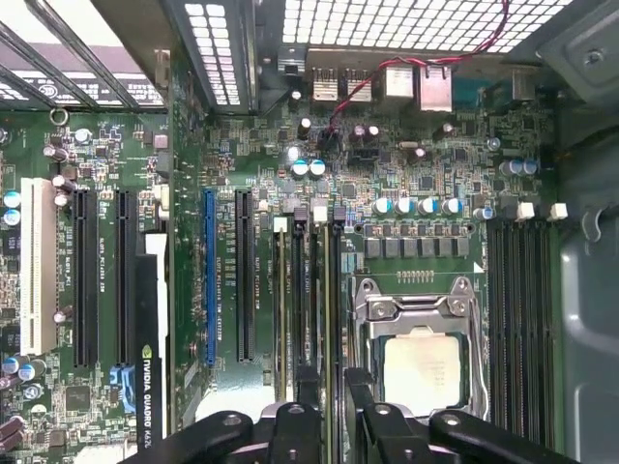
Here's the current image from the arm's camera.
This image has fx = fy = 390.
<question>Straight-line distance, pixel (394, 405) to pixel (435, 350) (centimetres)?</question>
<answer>Looks like 10.8cm.</answer>
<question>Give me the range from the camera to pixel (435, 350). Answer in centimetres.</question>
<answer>The depth is 21.0cm.</answer>
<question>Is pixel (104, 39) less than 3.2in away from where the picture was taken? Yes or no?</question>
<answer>no</answer>
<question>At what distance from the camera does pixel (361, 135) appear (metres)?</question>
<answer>It's about 0.207m away.</answer>
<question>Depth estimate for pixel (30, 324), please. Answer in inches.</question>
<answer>Maybe 7.1in.</answer>
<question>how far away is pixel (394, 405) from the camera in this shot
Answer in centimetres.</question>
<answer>Around 11.2cm.</answer>
